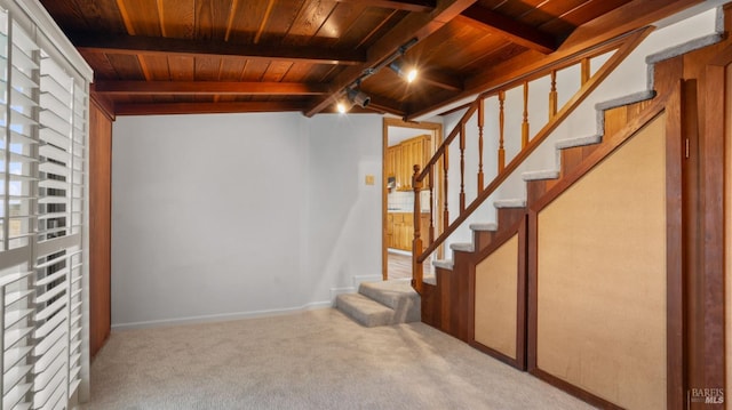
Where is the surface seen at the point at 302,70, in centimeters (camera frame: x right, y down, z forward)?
(-51, -108, 327)

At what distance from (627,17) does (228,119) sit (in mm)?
3416

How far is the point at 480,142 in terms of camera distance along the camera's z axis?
3.22 meters

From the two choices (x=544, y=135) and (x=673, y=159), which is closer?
(x=673, y=159)

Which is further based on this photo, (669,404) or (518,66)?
(518,66)

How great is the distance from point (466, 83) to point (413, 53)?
0.78m

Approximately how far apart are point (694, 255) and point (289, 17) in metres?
2.42

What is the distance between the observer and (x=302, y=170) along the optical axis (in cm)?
446

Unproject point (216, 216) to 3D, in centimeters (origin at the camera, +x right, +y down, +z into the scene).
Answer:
(-150, 12, 413)

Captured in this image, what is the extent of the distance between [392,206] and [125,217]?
6.05 metres

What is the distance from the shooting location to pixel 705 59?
1912 mm

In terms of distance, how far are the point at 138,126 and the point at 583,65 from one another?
3.75 meters

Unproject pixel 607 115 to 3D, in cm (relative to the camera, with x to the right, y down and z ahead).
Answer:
(136, -50, 230)

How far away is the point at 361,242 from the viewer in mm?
4789

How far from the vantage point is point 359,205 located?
4766mm

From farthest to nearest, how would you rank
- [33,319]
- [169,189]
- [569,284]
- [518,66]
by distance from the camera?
[169,189], [518,66], [569,284], [33,319]

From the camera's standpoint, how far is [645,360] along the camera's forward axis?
211cm

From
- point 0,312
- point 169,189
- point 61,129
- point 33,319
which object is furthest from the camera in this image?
point 169,189

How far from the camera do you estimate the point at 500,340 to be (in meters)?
3.00

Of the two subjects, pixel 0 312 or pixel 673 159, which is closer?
pixel 0 312

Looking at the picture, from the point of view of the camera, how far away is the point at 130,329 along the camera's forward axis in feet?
12.6

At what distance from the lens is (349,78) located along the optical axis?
3.20m

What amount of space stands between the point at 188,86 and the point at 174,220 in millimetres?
1365
